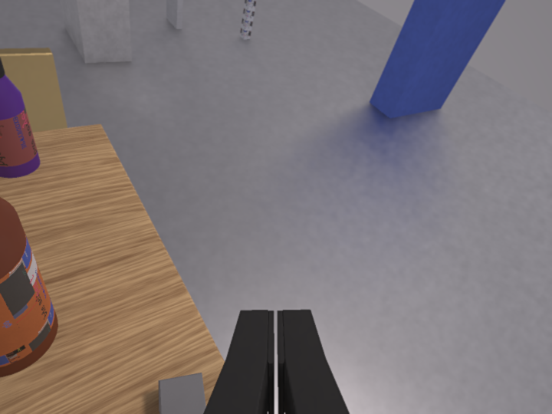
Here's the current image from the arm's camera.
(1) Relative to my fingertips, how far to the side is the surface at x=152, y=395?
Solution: Left 8.6 centimeters
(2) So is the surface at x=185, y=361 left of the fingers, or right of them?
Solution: Left
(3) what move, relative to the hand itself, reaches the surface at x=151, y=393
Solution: Left 8.7 centimeters / down 12.4 centimeters / forward 9.6 centimeters
